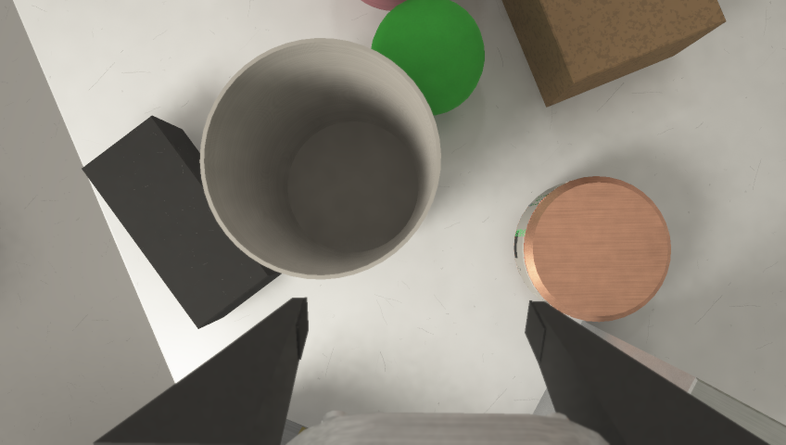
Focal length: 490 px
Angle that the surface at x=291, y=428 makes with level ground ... 90 deg
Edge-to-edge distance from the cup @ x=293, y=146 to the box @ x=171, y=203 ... 2cm
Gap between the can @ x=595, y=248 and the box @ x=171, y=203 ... 15cm
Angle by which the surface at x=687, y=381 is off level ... 89 deg
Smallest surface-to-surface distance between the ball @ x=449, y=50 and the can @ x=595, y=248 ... 7cm
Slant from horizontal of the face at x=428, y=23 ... 10 deg
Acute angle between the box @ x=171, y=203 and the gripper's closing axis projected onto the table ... 52 deg
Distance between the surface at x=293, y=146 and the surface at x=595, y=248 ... 19cm
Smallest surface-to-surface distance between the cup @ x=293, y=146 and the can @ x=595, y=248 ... 6cm
